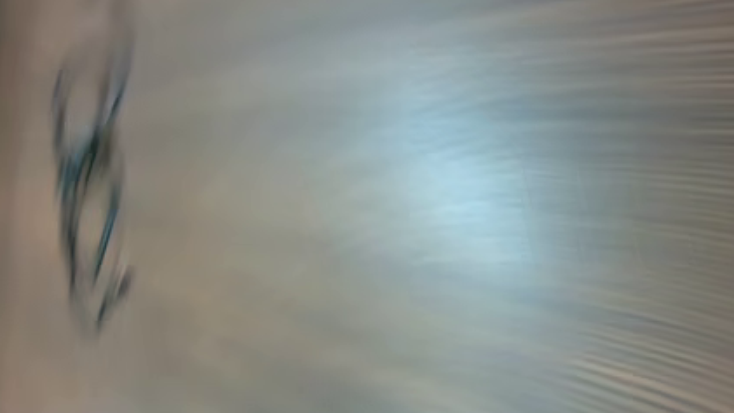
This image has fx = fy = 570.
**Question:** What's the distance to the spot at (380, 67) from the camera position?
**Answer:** approx. 24.5 centimetres

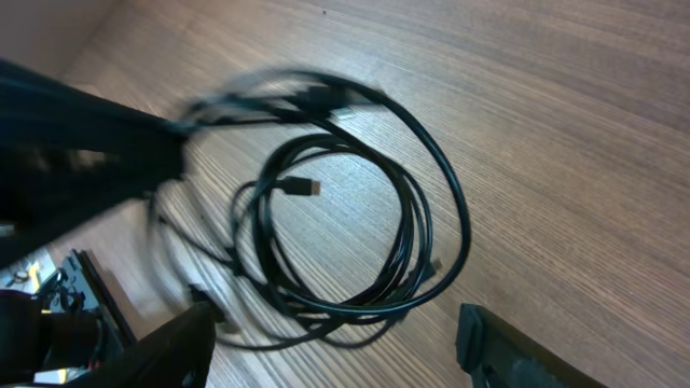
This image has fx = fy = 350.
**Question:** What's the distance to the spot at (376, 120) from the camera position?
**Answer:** approx. 39.1 centimetres

